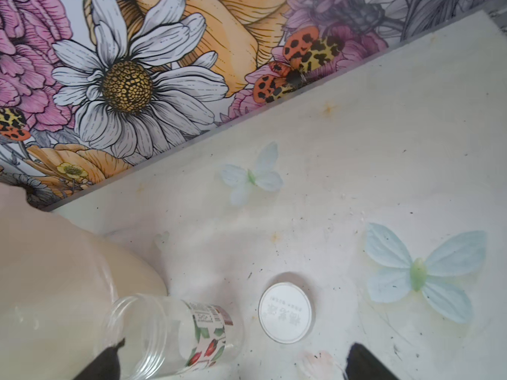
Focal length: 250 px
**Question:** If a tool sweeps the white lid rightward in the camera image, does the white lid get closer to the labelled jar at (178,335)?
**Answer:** No

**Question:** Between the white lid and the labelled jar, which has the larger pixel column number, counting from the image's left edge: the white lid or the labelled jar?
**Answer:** The white lid

